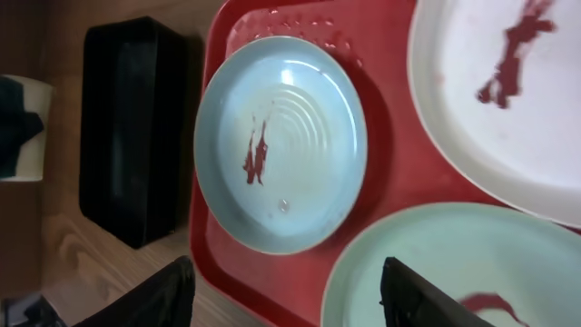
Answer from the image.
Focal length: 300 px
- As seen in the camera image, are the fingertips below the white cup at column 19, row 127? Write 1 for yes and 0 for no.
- 1.
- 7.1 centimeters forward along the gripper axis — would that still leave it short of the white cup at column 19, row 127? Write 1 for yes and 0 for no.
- 1
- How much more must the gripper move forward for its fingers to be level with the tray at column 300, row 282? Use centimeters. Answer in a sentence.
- The approach-axis offset between the TCP and the tray at column 300, row 282 is 12.3 centimeters.
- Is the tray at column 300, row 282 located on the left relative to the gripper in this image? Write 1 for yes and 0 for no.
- 0
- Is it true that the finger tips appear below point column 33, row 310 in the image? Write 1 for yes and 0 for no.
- 0.
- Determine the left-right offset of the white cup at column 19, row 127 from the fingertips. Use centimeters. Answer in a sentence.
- The side offset from the fingertips to the white cup at column 19, row 127 works out to 22.3 centimeters to the left.
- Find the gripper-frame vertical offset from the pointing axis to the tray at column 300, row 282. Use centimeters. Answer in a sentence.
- In the gripper's own frame, the vertical correction needed to align with the tray at column 300, row 282 is 13.5 centimeters down.
